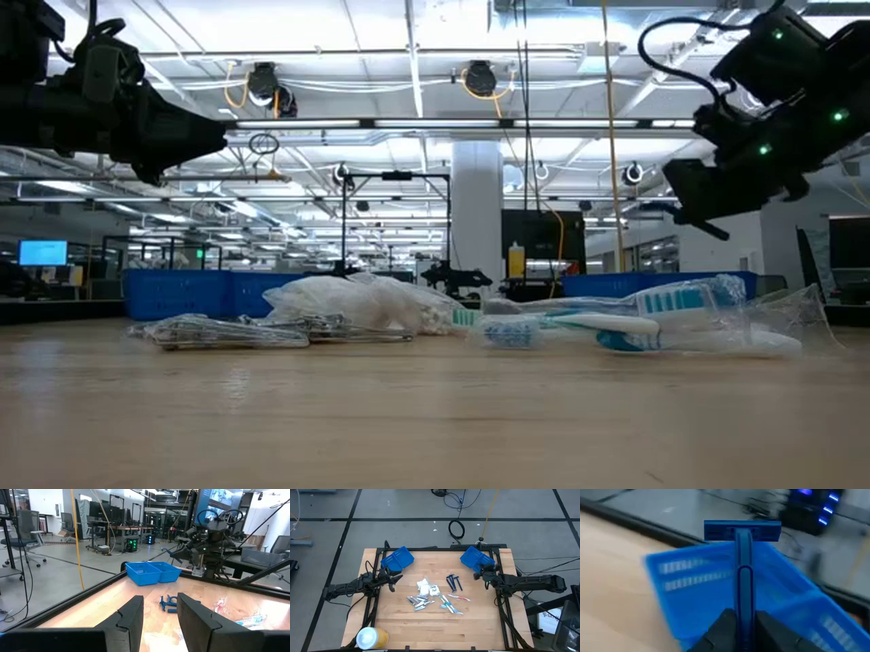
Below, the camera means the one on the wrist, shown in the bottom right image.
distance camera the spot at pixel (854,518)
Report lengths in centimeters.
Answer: 238.9 centimeters.
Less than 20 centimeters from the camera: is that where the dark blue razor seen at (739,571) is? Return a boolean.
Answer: True
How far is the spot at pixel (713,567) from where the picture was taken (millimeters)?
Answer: 285 millimeters.
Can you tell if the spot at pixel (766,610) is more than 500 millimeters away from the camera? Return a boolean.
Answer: False
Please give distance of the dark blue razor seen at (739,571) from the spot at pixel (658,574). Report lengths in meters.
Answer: 0.165 meters.
